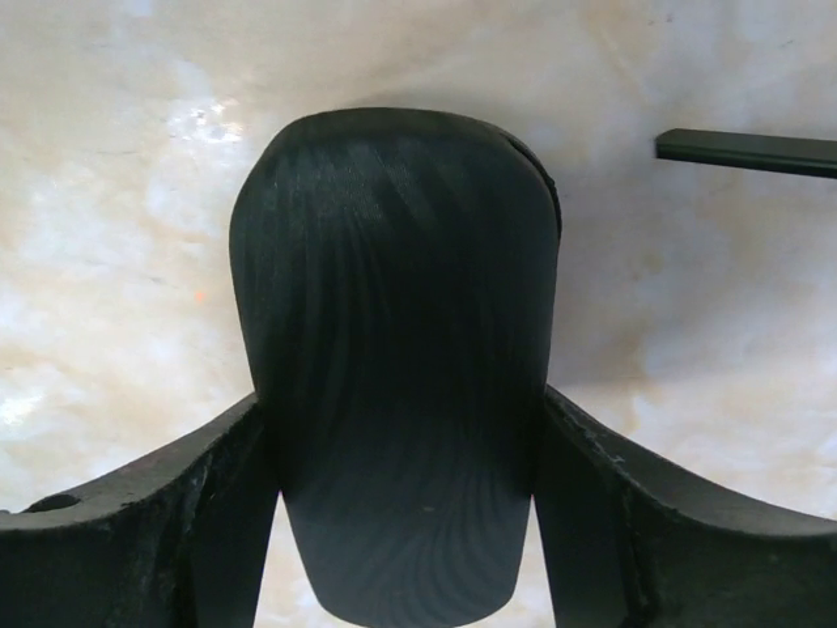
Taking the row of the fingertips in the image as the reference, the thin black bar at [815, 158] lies above it.
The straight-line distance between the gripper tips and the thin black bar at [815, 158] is 0.10 meters.
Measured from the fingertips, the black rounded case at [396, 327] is 0.04 meters away.
